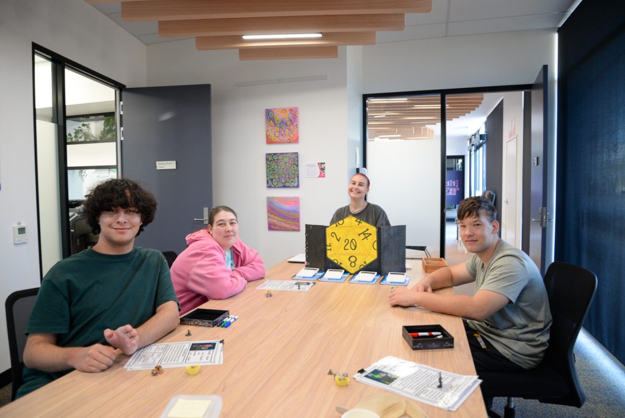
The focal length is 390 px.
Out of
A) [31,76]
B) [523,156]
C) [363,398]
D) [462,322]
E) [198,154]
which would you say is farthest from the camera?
[523,156]

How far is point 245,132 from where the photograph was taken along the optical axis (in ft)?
15.1

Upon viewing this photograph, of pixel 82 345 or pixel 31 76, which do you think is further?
pixel 31 76

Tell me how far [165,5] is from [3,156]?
1604 millimetres

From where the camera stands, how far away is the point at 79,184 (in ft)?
13.1

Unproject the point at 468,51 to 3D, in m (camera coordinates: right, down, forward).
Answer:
(1.92, -1.93, 4.82)

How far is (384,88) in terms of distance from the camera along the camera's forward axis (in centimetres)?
510

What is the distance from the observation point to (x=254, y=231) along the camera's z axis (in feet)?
15.2

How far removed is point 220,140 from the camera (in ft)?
15.3

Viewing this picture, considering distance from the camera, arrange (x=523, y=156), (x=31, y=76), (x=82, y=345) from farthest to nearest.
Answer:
(x=523, y=156)
(x=31, y=76)
(x=82, y=345)

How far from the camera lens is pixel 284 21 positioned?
3082 millimetres

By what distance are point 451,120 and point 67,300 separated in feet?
32.5

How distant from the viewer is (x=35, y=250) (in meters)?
3.11

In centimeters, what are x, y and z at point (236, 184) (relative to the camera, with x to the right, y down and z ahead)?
(-90, -29, 466)

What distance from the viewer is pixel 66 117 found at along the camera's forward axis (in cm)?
381

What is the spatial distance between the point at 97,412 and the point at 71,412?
0.24 ft

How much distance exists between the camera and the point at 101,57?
155 inches

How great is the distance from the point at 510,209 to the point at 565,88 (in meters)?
4.01

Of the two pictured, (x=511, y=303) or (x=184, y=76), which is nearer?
(x=511, y=303)

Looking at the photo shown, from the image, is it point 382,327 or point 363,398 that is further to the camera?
point 382,327

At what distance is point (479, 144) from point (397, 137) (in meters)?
6.94

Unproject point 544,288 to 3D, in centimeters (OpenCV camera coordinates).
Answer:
(105, 36, 178)

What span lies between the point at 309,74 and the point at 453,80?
1.87m
